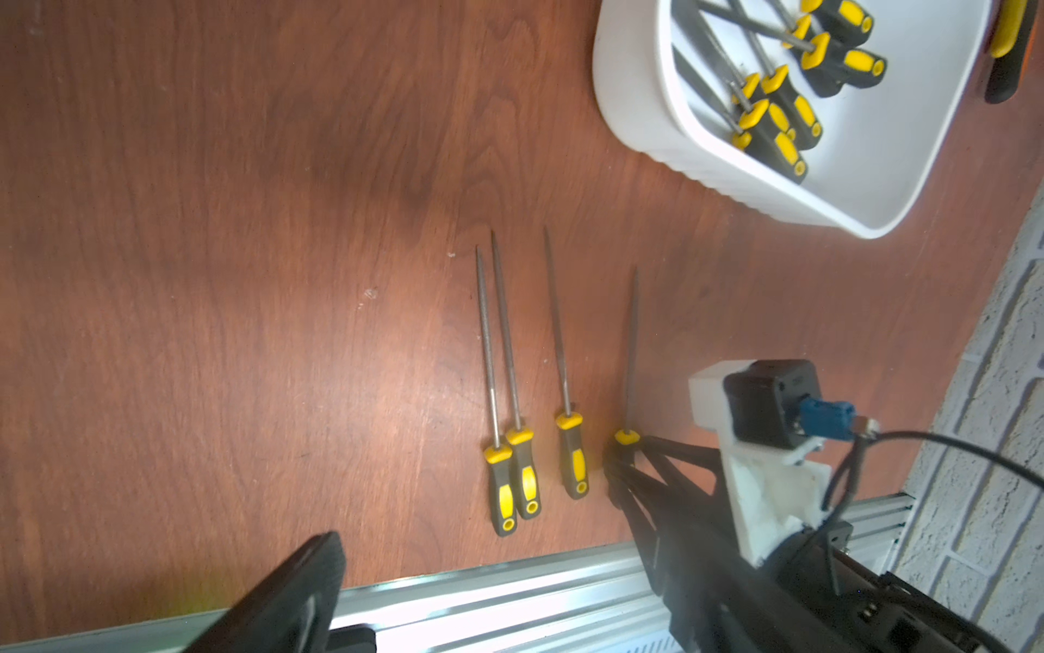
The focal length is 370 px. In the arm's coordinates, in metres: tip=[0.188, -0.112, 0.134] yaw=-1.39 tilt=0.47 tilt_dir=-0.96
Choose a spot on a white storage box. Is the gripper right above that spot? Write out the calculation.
White storage box: at (871, 159)
Spot straight below the gripper: (420, 372)
Error right in the picture ≈ 0.322 m
Error up in the picture ≈ 0.114 m
Picture right, in the arm's axes = (cos(yaw), sin(yaw)) = (cos(-1.39), sin(-1.39)) = (0.180, -0.984)
Picture up, in the arm's axes = (-sin(yaw), cos(yaw)) = (0.984, 0.180)
Move = error right · picture right + error up · picture up = 0.322 · (0.180, -0.984) + 0.114 · (0.984, 0.180) = (0.170, -0.296) m
Target = tip + move = (0.188, -0.112) + (0.170, -0.296) = (0.358, -0.408) m
Distance to move = √(0.170² + (-0.296)²) = 0.341 m
Lined up (within 0.02 m)? 0.341 ≥ 0.02, so no
